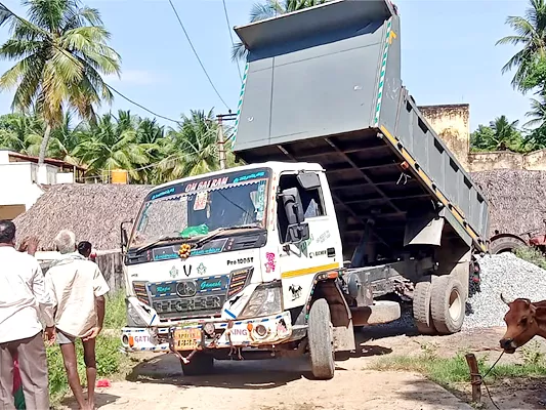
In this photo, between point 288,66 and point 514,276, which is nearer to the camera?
point 288,66

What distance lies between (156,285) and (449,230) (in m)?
4.91

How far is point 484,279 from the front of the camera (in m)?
13.3

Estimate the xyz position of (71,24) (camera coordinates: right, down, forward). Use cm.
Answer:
(-831, -745, 2866)

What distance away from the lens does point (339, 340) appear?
327 inches

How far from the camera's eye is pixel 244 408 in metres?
6.71

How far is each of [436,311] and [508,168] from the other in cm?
1670

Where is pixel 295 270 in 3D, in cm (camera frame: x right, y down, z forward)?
(24, 70, 745)

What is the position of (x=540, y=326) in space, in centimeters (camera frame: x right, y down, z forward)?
(242, 110, 628)

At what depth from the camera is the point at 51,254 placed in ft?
55.9

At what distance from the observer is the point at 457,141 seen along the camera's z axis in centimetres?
2616

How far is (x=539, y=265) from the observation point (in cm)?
1551

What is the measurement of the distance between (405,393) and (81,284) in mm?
3400

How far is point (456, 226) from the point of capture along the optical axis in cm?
1036

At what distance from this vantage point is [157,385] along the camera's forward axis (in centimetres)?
797

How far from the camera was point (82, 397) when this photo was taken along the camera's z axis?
20.4 feet

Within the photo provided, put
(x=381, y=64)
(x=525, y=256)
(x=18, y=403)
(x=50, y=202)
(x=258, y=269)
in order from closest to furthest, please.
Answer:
(x=18, y=403), (x=258, y=269), (x=381, y=64), (x=525, y=256), (x=50, y=202)

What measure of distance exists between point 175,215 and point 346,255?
362cm

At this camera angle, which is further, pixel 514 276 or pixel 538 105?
pixel 538 105

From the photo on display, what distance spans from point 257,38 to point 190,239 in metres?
3.27

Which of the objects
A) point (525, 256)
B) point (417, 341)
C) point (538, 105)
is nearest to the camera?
point (417, 341)

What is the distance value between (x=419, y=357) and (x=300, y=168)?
302cm

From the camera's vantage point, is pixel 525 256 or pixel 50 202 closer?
pixel 525 256
